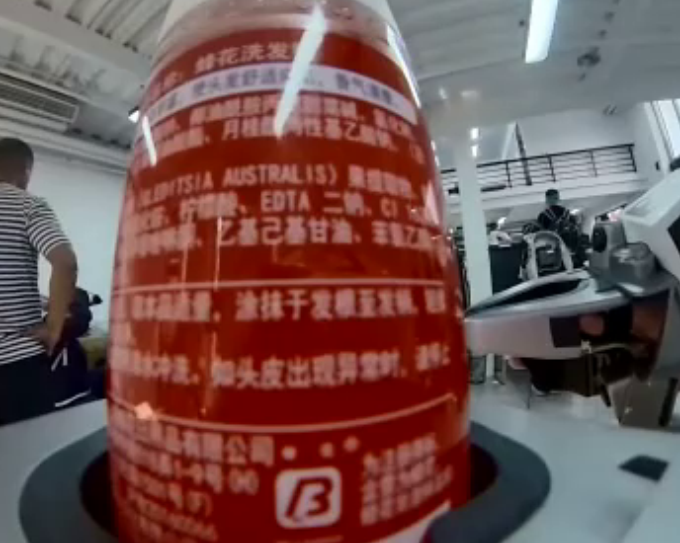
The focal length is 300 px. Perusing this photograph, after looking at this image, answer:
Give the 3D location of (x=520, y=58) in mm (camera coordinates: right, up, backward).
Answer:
(1723, 1874, -2170)

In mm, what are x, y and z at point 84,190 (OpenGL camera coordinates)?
(-2910, 892, -2575)

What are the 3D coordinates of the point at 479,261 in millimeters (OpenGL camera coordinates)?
(1415, 84, -2956)

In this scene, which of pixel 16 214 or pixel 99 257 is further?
pixel 99 257

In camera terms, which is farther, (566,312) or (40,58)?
(40,58)

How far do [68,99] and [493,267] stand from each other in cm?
452.9

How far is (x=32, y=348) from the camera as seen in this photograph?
2.161 feet

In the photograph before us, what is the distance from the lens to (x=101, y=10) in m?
1.162

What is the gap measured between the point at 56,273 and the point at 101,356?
194.9 centimetres

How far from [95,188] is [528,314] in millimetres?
4021

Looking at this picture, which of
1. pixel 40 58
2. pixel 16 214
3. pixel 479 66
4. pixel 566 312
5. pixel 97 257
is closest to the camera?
pixel 566 312

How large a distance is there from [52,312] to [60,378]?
3.702 ft

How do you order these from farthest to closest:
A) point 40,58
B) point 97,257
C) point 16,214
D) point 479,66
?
point 97,257
point 479,66
point 40,58
point 16,214

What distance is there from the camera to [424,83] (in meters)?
2.594

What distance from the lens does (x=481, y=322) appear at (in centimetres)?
17.3

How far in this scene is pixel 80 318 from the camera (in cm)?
144.0

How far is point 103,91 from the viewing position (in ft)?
6.463

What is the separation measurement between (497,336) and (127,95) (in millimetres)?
3374

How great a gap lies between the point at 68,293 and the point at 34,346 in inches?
8.64

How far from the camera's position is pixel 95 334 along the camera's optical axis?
2.221 metres

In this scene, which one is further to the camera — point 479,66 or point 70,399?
point 479,66

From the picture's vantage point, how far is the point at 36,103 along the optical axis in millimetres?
1520

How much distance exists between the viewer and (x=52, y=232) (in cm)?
69.5
